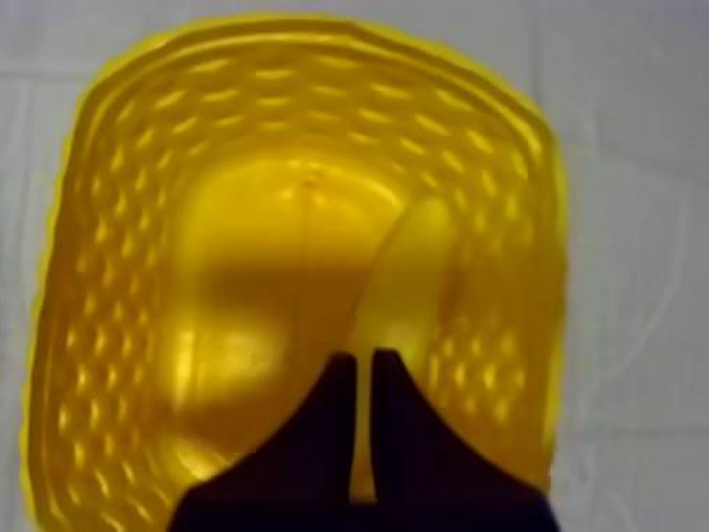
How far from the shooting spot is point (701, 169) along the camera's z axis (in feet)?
1.077

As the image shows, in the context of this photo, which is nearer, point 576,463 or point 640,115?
point 576,463

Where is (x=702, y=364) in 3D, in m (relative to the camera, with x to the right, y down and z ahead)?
(0.225, 0.064, 0.301)

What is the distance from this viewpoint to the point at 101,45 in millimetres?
284

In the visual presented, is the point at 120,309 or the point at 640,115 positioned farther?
the point at 640,115

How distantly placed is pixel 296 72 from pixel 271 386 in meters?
0.147

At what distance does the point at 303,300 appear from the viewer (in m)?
0.273

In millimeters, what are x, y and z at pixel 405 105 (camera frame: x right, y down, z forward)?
(22, -70, 231)

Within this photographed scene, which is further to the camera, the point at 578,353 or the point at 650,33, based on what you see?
the point at 650,33

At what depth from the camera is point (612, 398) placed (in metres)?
0.289

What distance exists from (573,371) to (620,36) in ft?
0.792

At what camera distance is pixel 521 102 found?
195mm

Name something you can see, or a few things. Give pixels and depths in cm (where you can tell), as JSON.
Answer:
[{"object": "basket", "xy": [78, 212], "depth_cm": 18.2}, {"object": "banana", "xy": [418, 283]}]

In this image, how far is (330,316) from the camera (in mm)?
273

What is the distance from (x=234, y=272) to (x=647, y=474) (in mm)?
267

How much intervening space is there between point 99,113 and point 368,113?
0.390 ft

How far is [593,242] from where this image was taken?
0.305 m

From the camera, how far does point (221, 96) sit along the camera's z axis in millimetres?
223
